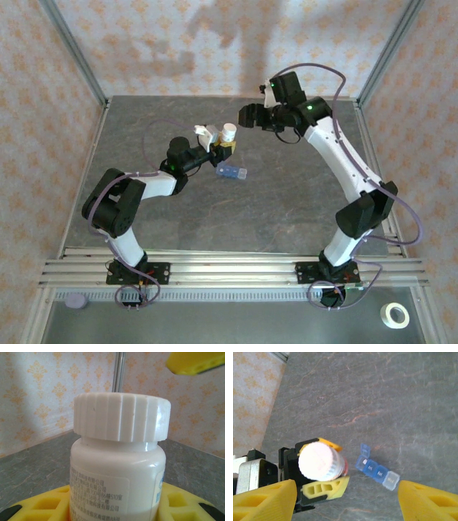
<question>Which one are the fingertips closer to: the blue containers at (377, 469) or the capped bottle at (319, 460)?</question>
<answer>the capped bottle</answer>
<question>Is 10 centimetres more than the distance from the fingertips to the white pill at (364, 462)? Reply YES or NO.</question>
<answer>NO</answer>
